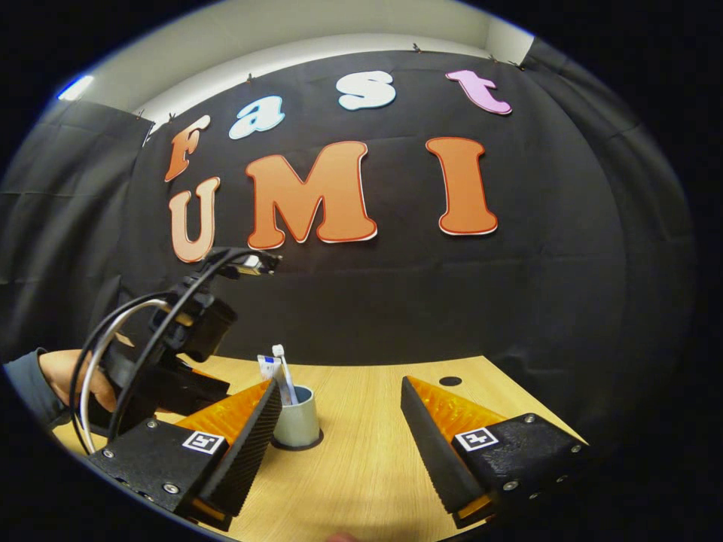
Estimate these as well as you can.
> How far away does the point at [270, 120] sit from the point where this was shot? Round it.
I'd estimate 59 centimetres.
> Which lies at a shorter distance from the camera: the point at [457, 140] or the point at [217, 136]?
The point at [457, 140] is closest.
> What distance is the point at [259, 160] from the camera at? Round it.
The point at [259, 160] sits about 60 centimetres away.
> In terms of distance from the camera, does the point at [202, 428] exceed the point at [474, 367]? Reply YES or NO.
NO.
